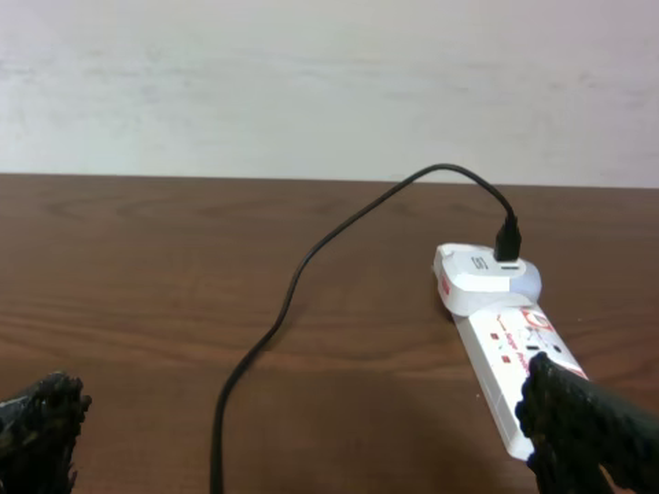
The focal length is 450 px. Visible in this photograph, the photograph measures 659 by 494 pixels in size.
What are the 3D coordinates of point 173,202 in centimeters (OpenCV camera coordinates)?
(-19.6, -5.6, 54.2)

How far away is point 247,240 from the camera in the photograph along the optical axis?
1.549ft

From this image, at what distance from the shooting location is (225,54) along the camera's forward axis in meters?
0.531

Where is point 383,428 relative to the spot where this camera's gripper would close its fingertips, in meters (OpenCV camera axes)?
(0.043, 0.080, 0.190)

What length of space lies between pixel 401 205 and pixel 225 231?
0.726ft

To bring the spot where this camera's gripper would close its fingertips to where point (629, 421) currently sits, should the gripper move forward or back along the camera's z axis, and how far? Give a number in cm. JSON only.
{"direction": "back", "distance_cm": 2.1}

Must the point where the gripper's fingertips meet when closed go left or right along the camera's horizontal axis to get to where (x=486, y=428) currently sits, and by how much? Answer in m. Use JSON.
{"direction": "right", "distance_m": 0.107}

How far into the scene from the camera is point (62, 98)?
21.61 inches

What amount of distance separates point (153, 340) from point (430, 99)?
43.8 cm

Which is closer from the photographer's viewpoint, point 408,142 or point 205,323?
point 205,323

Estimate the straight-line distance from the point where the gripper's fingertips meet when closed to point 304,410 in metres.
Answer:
0.210

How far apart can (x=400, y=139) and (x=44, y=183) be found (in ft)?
1.601

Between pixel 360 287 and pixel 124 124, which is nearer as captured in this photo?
pixel 360 287

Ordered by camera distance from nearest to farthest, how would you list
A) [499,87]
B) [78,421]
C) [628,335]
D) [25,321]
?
[78,421] < [25,321] < [628,335] < [499,87]

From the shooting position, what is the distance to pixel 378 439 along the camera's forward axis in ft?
0.910

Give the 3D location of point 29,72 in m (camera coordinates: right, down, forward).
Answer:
(-0.383, -0.224, 0.531)

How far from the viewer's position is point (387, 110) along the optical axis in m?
0.576

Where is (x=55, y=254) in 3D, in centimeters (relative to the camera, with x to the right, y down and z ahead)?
(-28.1, 0.8, 43.2)

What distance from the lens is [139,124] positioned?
569mm

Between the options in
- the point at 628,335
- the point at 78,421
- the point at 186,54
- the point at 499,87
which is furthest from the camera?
the point at 499,87

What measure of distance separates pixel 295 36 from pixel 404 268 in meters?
0.305

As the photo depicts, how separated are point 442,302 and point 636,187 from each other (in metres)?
0.423

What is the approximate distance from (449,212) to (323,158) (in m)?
0.179

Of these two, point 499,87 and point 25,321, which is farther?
point 499,87

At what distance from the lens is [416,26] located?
0.527m

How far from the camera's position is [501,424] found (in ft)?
0.933

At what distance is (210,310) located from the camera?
1.216 ft
